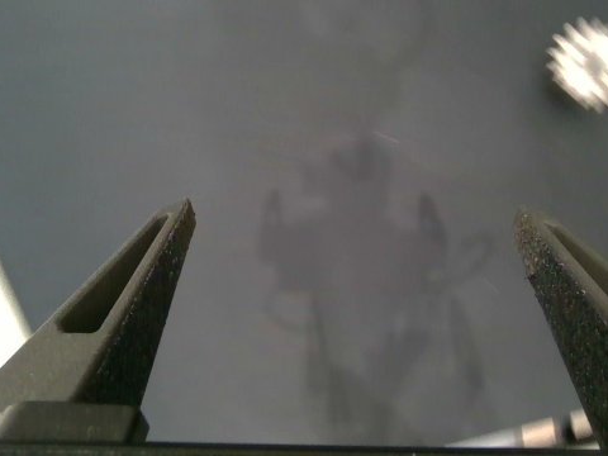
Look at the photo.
> Which has the larger distance to the camera, the spot at pixel (272, 281) or the spot at pixel (575, 329)?
The spot at pixel (272, 281).
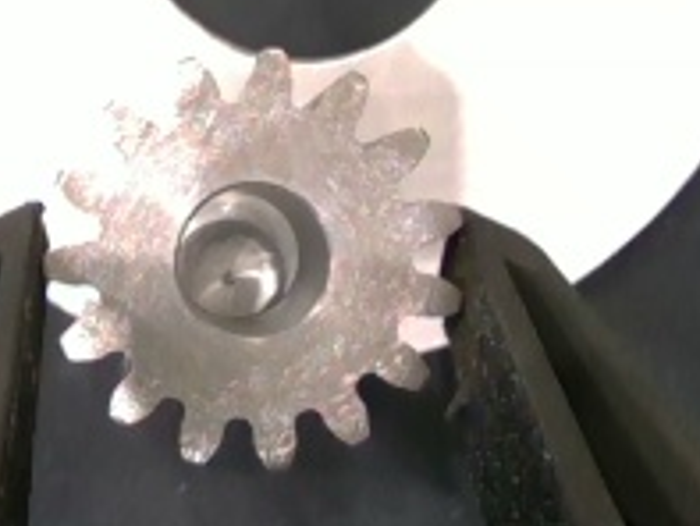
> Which has the larger distance to the camera, the spot at pixel (232, 410) or the spot at pixel (246, 435)?
The spot at pixel (246, 435).
